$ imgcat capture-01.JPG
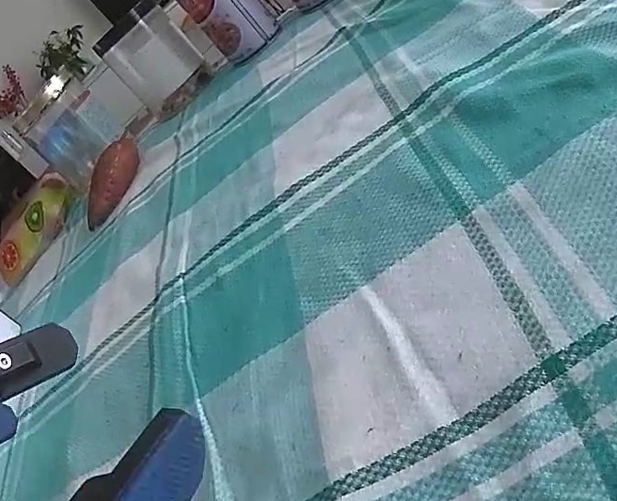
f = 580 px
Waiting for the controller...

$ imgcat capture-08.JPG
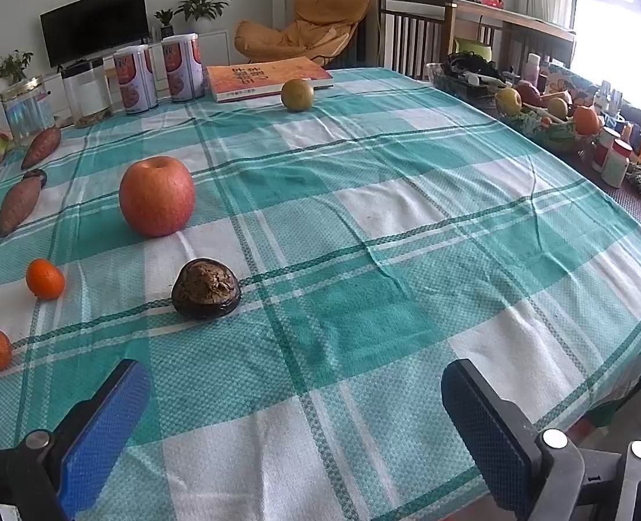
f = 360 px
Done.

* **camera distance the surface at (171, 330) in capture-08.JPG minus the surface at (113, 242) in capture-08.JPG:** -0.063 m
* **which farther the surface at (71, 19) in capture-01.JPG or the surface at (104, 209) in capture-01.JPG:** the surface at (71, 19) in capture-01.JPG
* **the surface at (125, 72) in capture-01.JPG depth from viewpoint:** 0.577 m
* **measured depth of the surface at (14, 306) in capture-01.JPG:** 0.586 m
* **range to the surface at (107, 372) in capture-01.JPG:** 0.329 m
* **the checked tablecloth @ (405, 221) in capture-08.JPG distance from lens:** 0.296 m
